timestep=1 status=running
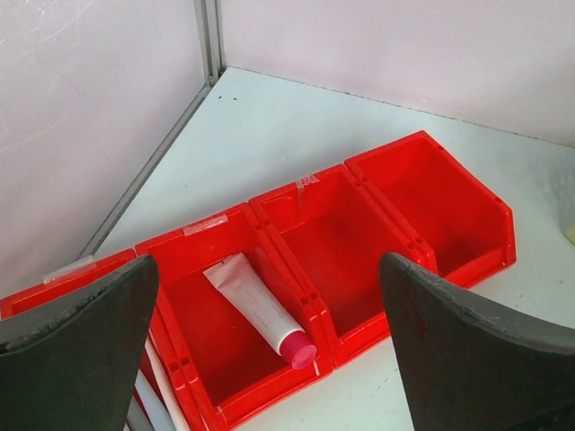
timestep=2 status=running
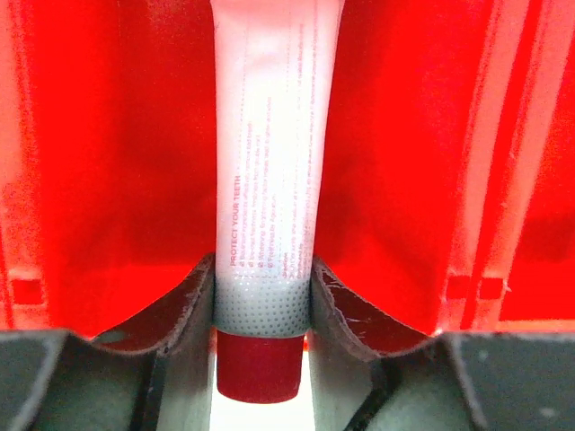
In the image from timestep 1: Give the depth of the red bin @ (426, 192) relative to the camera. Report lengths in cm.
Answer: Estimated at 49.7 cm.
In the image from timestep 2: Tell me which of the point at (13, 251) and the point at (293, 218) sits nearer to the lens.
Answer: The point at (13, 251), it seems.
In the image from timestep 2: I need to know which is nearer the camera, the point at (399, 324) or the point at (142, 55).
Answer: The point at (399, 324) is closer.
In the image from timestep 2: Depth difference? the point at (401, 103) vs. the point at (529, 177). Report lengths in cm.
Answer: By about 3.2 cm.
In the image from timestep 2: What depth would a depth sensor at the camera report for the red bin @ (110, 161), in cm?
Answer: It's roughly 13.8 cm from the lens.
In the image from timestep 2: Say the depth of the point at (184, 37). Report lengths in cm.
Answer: Around 14.7 cm.
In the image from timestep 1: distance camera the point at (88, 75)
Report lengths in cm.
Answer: Looks like 41.8 cm.
